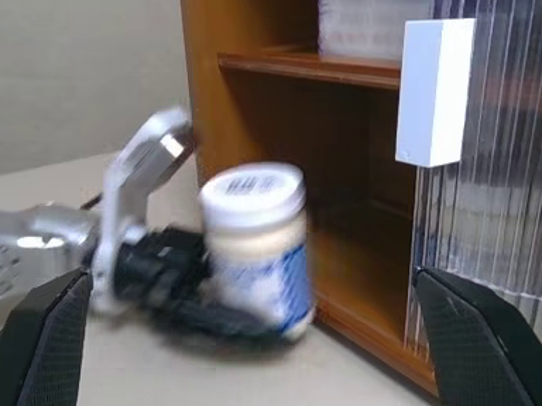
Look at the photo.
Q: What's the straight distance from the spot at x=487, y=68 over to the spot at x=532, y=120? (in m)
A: 0.027
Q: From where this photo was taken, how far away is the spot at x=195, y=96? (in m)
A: 0.411
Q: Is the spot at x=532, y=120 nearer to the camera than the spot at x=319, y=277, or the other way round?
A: spot at x=532, y=120
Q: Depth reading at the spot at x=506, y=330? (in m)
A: 0.084
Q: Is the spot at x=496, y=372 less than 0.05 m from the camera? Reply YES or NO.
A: NO.
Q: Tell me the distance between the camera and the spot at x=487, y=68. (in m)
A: 0.235
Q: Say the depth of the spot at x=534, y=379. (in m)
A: 0.075
